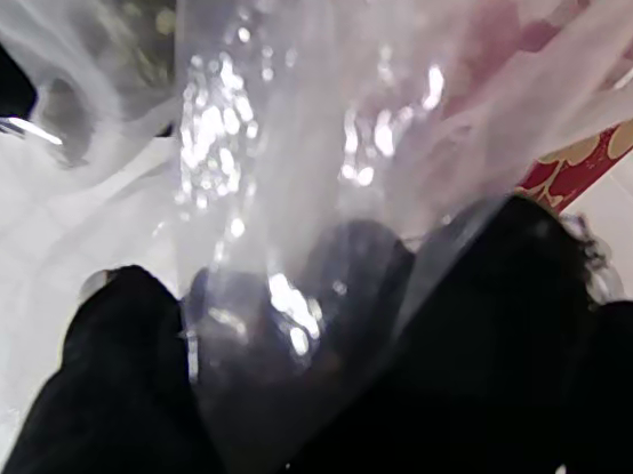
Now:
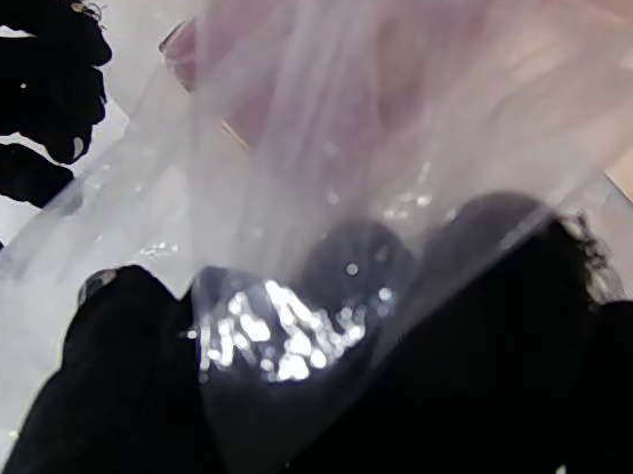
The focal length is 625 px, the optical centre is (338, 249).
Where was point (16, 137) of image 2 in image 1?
hidden
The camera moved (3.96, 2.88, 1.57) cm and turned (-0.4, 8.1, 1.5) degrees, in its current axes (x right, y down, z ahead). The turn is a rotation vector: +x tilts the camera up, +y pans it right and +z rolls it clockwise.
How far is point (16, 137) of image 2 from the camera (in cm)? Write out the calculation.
Match in image 1: hidden, so can't triangulate
Depth ~ 26.9 cm
